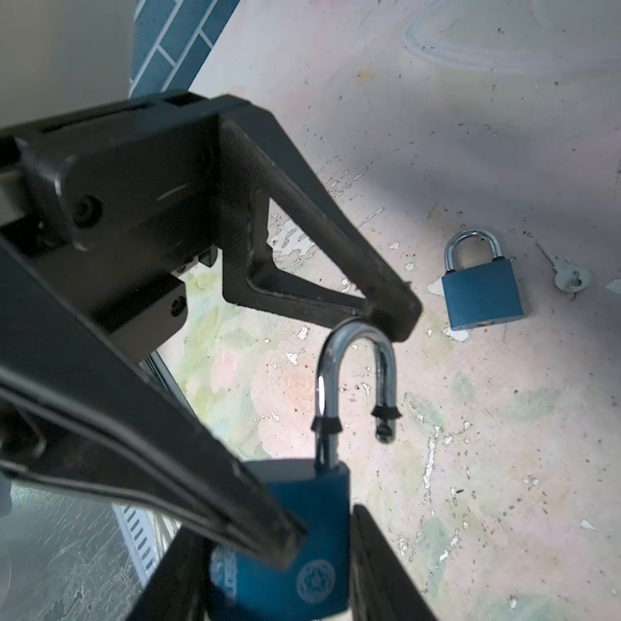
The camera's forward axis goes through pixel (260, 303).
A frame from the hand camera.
Operator: What are the coordinates, in mm, of the silver shackle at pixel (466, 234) in a camera-centered frame with axes x right, y down, z forward?
Robot: [151, -66, 273]
Operator: camera frame is x right, y down, z forward. where is the padlock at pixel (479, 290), in mm?
Robot: [147, -23, 248]
